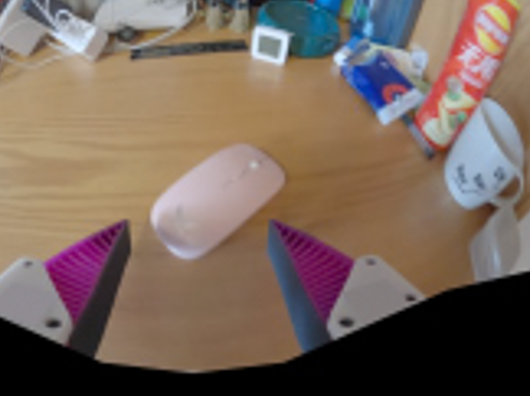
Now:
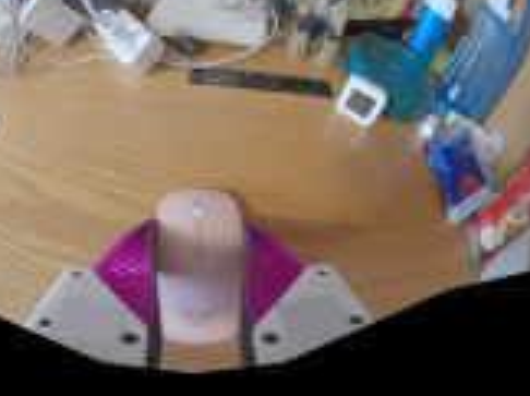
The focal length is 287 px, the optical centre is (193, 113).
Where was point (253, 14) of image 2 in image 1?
[175, 3]
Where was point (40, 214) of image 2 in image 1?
[27, 170]
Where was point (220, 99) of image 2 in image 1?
[156, 66]
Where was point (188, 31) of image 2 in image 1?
[125, 23]
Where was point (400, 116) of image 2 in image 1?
[312, 52]
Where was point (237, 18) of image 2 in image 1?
[163, 8]
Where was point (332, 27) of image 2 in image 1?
out of view
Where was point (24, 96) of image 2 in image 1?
[3, 95]
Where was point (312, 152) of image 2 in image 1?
[234, 87]
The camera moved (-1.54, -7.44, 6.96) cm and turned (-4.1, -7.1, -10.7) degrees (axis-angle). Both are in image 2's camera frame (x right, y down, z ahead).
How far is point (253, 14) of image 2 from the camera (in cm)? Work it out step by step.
Match in image 1: (175, 3)
Lens distortion: too large to triangulate
Depth by eye ≈ 34.4 cm
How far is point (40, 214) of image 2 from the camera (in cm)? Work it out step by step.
Match in image 1: (27, 170)
Lens distortion: too large to triangulate
Depth by eye ≈ 20.4 cm
